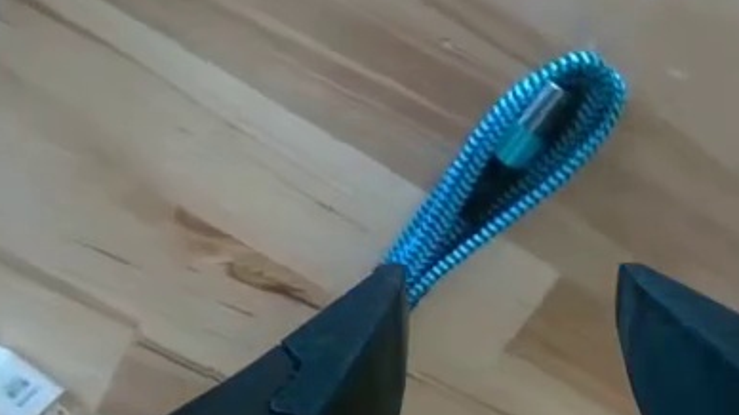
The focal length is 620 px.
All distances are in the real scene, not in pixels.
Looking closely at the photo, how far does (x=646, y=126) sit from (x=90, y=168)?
0.538 feet

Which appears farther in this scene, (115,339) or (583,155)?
(115,339)

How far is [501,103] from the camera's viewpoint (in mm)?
154

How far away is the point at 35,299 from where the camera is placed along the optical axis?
0.225m

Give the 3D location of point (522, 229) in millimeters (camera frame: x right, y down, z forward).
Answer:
(44, 6, 174)

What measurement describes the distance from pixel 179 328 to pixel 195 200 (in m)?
0.047

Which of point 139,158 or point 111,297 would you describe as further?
point 111,297

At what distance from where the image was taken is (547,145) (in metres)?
0.156

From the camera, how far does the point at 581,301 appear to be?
0.583 ft

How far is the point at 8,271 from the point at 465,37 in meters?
0.170

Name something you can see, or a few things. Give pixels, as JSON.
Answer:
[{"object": "short blue braided USB cable", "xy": [507, 166]}]

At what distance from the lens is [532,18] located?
0.500 ft

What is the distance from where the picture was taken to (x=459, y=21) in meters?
0.157

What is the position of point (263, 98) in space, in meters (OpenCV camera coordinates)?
(-0.029, -0.031, 0.178)

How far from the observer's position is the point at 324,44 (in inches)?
6.62

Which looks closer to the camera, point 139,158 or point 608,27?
point 608,27

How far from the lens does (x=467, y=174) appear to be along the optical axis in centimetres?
16.4

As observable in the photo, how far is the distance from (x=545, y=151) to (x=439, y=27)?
0.043 metres
